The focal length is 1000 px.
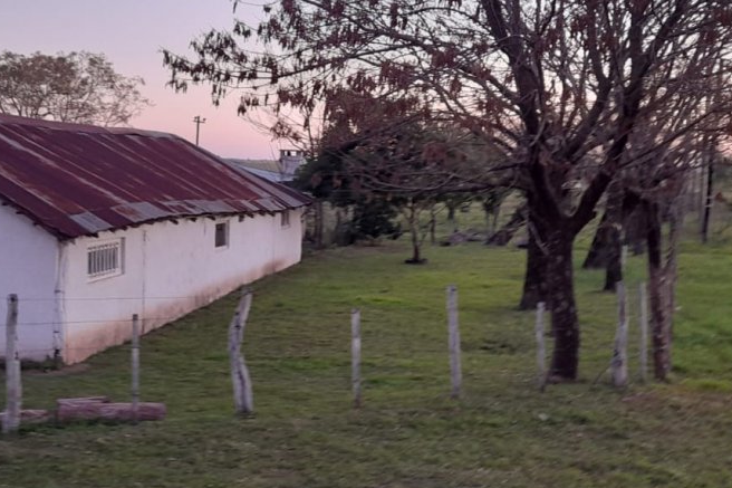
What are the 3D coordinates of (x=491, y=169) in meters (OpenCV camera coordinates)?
(1.32, -0.79, 10.72)

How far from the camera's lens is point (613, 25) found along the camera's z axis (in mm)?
10022

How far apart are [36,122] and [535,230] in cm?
1222

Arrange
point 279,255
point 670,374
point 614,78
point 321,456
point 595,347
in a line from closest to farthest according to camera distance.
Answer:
point 321,456 < point 614,78 < point 670,374 < point 595,347 < point 279,255

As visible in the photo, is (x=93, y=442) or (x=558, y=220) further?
(x=558, y=220)

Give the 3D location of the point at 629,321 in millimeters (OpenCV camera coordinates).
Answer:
(4748, 1388, 18523)

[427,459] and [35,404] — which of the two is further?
[35,404]

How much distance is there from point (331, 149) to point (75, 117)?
4013cm

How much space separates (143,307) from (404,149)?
26.1 feet

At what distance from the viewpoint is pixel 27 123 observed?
1942 centimetres

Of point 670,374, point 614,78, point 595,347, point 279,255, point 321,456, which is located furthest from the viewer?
point 279,255

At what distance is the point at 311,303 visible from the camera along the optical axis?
2183cm

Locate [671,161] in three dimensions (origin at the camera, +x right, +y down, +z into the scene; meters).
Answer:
(3.31, -0.90, 11.18)

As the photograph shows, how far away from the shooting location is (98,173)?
18317 millimetres

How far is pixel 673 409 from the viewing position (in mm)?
10691

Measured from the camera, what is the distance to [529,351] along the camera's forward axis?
1526 cm

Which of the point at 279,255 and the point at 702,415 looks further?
the point at 279,255

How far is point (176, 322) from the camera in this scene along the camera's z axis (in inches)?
747

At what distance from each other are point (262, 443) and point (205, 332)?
9470mm

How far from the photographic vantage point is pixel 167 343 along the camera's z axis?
643 inches

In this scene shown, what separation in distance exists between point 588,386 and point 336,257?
24208 mm

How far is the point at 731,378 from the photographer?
523 inches

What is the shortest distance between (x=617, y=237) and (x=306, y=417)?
11564 mm
